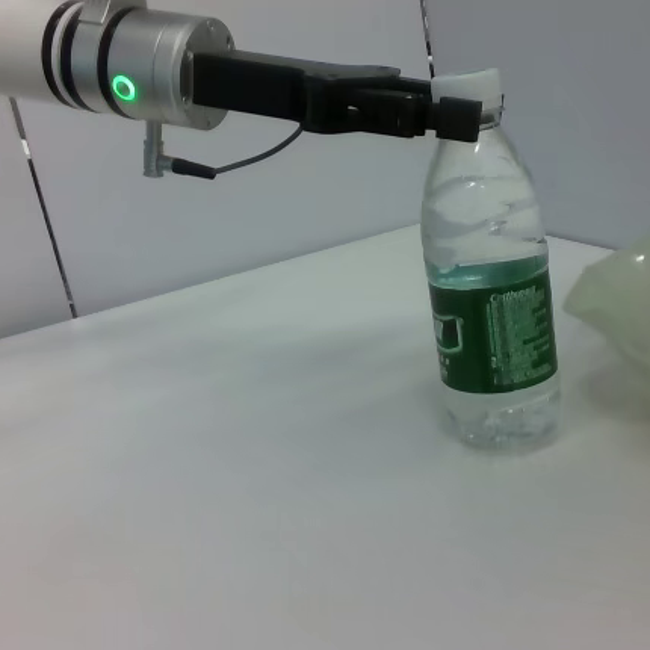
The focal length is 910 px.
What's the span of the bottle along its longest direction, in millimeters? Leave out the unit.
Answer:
186
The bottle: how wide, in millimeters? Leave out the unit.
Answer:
59
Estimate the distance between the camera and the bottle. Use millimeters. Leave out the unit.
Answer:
428
